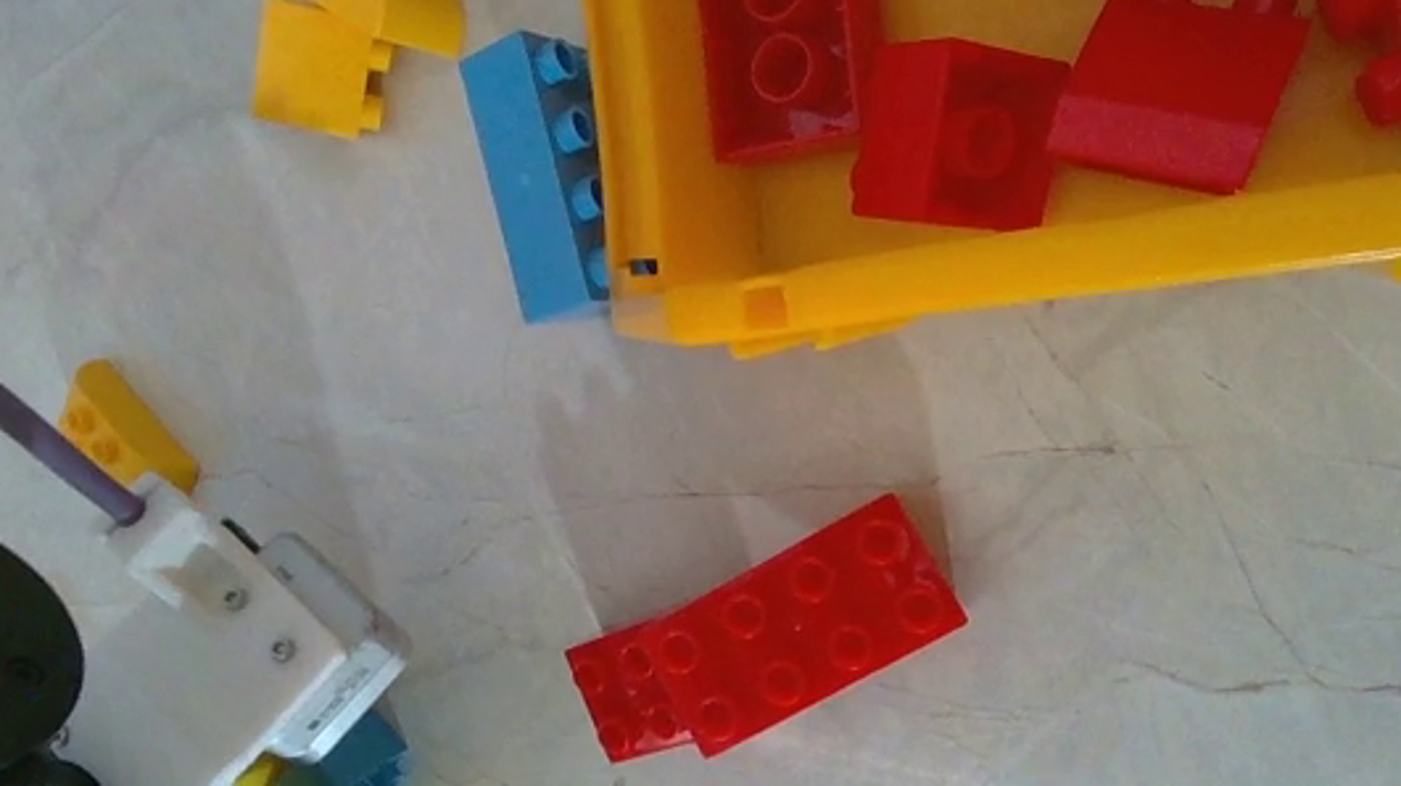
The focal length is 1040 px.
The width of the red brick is 0.030m.
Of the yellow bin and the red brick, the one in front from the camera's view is the yellow bin.
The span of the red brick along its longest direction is 0.063m.
